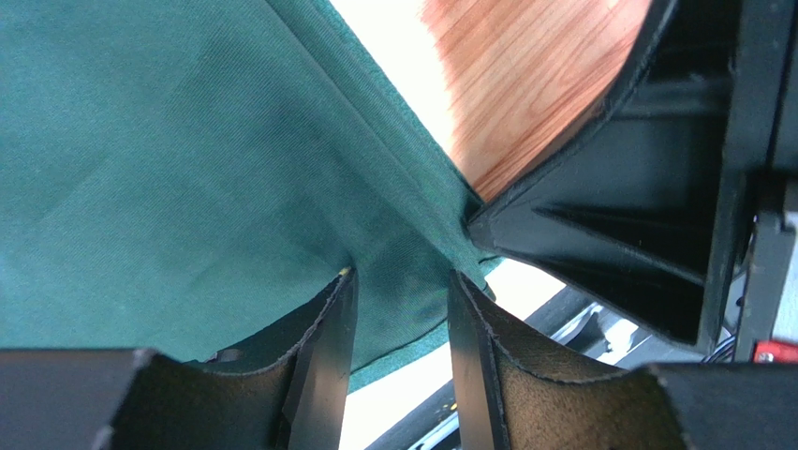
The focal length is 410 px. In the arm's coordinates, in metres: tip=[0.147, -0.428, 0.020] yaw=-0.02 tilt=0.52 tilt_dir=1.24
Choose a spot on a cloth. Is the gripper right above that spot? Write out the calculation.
Cloth: pixel (226, 166)
Going straight down, the gripper lands at: (399, 268)
Error right in the picture ≈ -0.058 m
Error up in the picture ≈ 0.042 m
Picture right, in the arm's axes = (cos(yaw), sin(yaw)) = (cos(-0.02), sin(-0.02)) = (1.000, -0.020)
Picture up, in the arm's axes = (-sin(yaw), cos(yaw)) = (0.020, 1.000)
Move = error right * picture right + error up * picture up = -0.058 * (1.000, -0.020) + 0.042 * (0.020, 1.000) = (-0.057, 0.043) m
Goal = tip + move = (0.147, -0.428) + (-0.057, 0.043) = (0.090, -0.385) m
Distance to move = sqrt((-0.057)^2 + 0.043^2) = 0.071 m
Lined up (within 0.02 m)? 0.071 >= 0.02, so no
